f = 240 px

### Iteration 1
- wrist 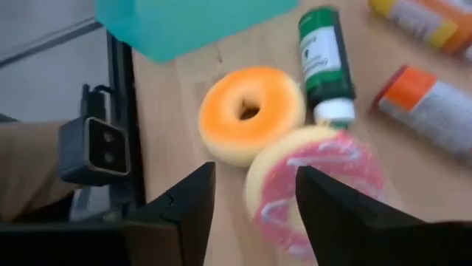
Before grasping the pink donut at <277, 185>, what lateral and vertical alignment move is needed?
1.3 cm to the right, then 1.8 cm down


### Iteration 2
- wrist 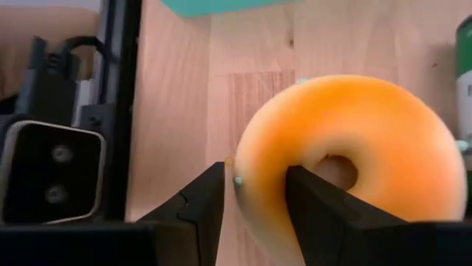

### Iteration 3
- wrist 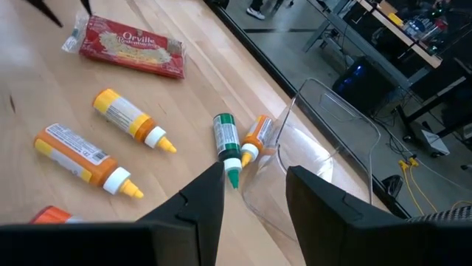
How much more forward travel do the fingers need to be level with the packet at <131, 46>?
About 33.3 cm

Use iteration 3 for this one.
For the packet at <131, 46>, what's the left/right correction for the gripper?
18.6 cm to the left


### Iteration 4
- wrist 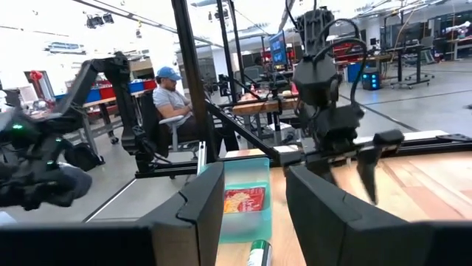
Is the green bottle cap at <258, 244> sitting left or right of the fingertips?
Right


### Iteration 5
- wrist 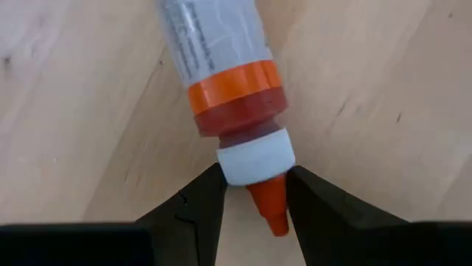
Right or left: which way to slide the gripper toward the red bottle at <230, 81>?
Left

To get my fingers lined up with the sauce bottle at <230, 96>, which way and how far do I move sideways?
1.2 cm to the left

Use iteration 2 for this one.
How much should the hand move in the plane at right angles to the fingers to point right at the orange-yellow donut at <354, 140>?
3.6 cm to the right, then 2.0 cm up

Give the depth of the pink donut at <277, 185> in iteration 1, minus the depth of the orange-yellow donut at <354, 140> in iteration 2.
4.0 cm

